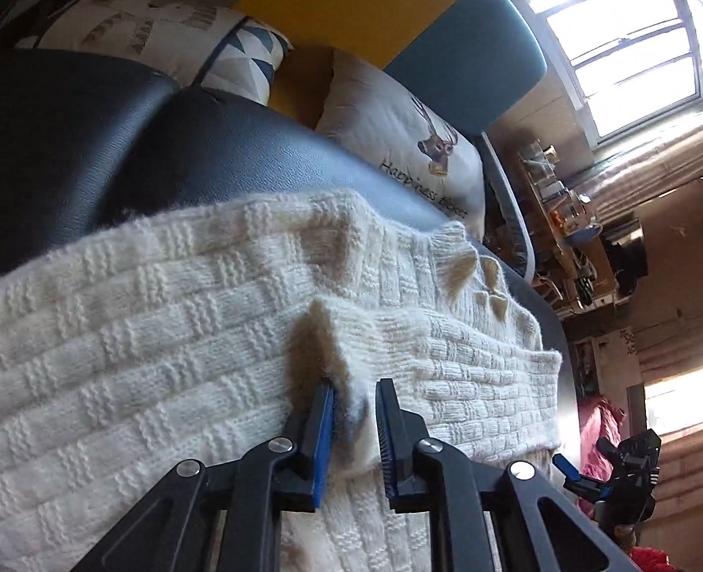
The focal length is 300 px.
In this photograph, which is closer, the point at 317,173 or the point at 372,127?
the point at 317,173

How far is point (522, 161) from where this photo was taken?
1.078m

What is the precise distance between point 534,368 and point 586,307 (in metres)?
2.214

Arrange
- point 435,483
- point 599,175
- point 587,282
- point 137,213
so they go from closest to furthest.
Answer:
point 435,483
point 137,213
point 599,175
point 587,282

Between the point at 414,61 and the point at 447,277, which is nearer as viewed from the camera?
the point at 447,277

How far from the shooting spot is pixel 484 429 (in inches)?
7.90

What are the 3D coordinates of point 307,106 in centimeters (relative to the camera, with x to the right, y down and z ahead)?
(-9.3, -37.5, 54.8)

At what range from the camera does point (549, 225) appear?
0.954 metres

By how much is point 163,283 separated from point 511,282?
453 mm

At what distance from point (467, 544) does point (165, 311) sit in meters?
0.125

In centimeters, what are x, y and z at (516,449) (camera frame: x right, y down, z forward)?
(16.0, 15.5, 22.8)

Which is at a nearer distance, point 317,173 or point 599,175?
point 317,173

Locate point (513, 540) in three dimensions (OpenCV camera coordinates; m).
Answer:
(0.038, 0.059, 0.044)

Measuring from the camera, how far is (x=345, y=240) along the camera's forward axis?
172 mm

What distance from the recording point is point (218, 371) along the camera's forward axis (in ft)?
0.367

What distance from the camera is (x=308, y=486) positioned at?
6.5cm

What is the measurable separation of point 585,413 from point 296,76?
87.16 inches

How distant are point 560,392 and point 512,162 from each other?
102.0 centimetres

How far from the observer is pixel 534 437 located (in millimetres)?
265

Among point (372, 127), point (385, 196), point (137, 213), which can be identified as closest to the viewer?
point (137, 213)

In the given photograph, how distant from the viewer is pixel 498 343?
26.7cm

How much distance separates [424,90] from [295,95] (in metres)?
0.333

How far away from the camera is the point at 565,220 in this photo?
44.77 inches
